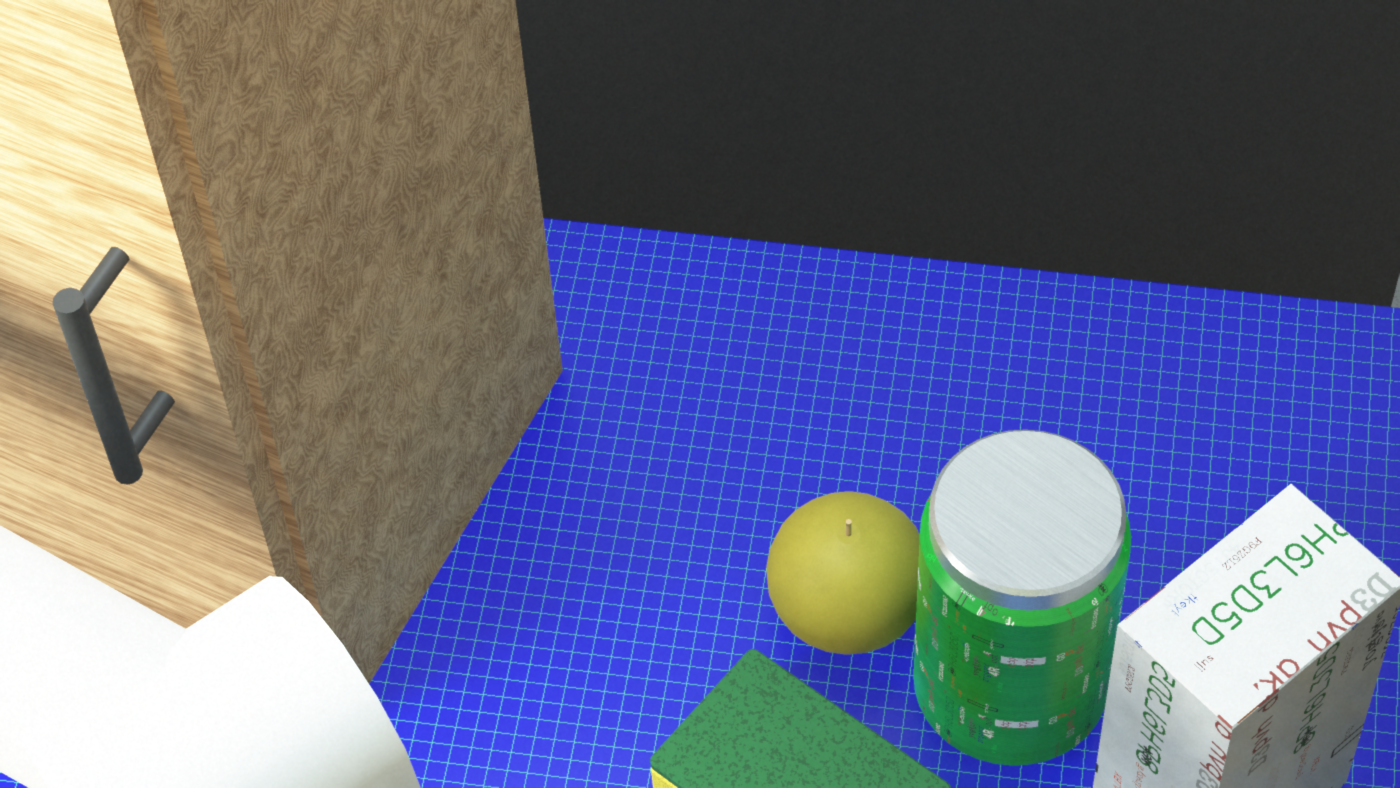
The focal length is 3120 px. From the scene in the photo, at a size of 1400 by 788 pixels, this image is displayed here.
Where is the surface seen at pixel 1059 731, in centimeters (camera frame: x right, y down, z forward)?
(15.4, 14.4, 133.2)

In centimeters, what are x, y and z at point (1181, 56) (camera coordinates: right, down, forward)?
(28.8, -20.2, 186.5)

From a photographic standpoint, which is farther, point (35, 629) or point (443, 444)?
point (443, 444)

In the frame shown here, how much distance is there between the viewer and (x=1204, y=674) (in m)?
1.184

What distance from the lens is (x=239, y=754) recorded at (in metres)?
1.019

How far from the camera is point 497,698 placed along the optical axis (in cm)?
138.4

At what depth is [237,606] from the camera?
1055 mm

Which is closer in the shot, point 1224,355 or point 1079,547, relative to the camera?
point 1079,547

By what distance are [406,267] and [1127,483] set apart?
1.228 ft

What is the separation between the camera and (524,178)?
1.342 metres

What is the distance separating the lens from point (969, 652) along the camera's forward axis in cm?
128.1

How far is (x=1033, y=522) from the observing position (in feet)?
4.110

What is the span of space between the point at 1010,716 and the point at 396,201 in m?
0.340

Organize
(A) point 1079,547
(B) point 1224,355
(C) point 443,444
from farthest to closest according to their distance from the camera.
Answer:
(B) point 1224,355, (C) point 443,444, (A) point 1079,547

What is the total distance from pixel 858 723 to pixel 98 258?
412 millimetres

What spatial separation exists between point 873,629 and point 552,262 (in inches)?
10.94

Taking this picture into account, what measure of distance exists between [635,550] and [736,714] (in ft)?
0.369

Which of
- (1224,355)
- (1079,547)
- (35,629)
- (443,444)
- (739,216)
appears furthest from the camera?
(739,216)

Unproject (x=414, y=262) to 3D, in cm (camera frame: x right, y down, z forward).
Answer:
(-11.6, -5.3, 126.2)

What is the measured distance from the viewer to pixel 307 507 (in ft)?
4.103

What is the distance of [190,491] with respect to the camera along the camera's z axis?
1.232m

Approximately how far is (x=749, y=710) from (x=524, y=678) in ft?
0.357
